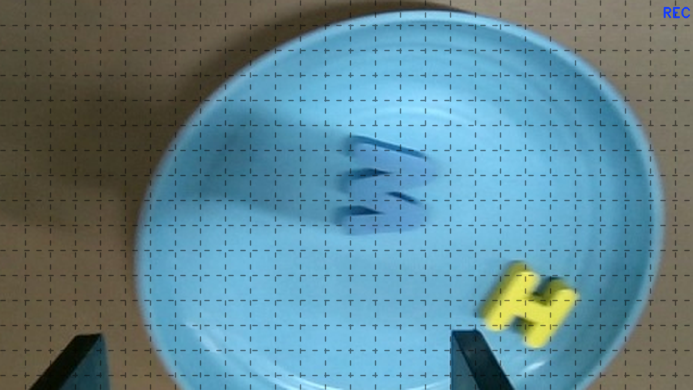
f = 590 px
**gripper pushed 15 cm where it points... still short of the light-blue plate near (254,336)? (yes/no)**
no

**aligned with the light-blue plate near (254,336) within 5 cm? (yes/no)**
yes

